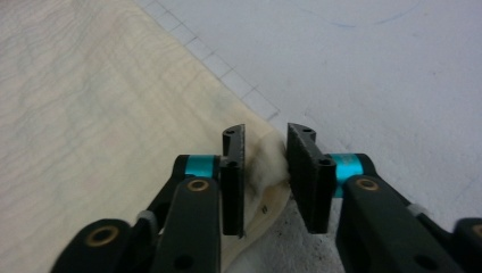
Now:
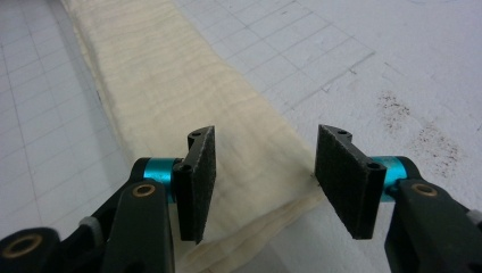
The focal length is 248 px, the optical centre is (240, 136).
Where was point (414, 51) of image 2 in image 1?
[329, 107]
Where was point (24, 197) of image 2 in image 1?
out of view
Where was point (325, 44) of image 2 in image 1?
[220, 103]
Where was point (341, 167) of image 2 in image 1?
on the gripper
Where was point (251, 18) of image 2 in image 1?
[143, 68]
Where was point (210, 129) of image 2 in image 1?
on the gripper
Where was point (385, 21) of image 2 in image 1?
[301, 58]
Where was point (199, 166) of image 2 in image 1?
on the gripper
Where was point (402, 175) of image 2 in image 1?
on the gripper
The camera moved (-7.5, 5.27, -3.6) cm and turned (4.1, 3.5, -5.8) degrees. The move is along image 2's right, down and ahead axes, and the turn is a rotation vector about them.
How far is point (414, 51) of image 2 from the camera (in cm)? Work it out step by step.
Same point in image 1: (329, 107)
Lens distortion: small
Corrected for the turn = (329, 107) rotated by (-4.1, -3.5, 5.8) degrees = (313, 133)
Parallax in x = 313 - 414 = -101 px
Pixels from centre = 313 - 240 = 73 px
Depth = (focal length * move right - pixels from centre * move ahead) / parallax = (248 * (-7.5) - 73 * (-3.6)) / (-101) = (-1860 - (-262.8)) / (-101) = -1597.2 / (-101) = 15.8 cm
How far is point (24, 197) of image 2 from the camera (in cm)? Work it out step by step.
Same point in image 1: out of view, so can't triangulate
Estimated depth: about 13.1 cm
